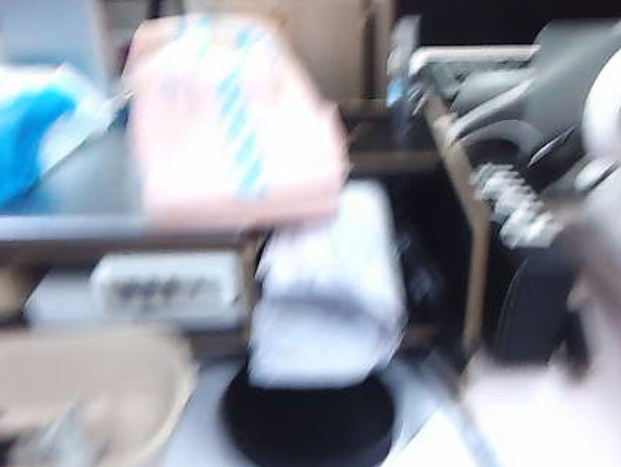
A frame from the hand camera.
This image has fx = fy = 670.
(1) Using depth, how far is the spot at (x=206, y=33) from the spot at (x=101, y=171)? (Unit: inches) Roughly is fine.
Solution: 5 in
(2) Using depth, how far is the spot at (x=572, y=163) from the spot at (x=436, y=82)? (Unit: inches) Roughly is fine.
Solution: 16 in
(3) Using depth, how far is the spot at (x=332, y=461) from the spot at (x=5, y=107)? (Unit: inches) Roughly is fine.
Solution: 11 in
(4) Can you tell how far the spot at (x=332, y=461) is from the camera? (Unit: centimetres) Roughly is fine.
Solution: 35 cm
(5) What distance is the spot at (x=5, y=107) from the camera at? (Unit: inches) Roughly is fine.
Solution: 16 in
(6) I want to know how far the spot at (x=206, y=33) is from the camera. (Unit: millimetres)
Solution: 448 mm
